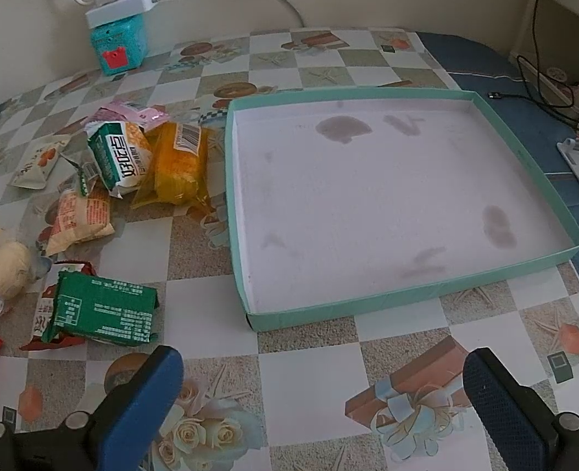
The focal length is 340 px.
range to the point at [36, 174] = 12 inches
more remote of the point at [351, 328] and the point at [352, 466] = the point at [351, 328]
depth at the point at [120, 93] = 16 inches
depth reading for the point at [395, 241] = 10 inches
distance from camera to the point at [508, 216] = 10 inches
